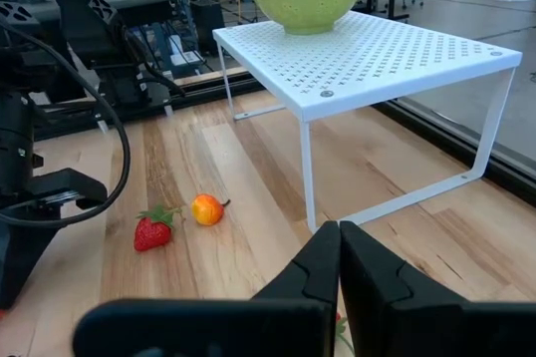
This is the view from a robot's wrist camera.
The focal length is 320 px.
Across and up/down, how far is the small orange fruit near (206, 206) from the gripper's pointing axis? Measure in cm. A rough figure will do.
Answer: left 12 cm, down 9 cm
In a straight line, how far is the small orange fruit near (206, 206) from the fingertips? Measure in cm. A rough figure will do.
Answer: 25 cm
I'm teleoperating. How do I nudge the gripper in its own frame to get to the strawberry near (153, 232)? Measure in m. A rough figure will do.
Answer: left 0.16 m, down 0.10 m, forward 0.17 m
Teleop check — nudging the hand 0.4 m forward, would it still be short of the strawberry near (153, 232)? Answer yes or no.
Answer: no
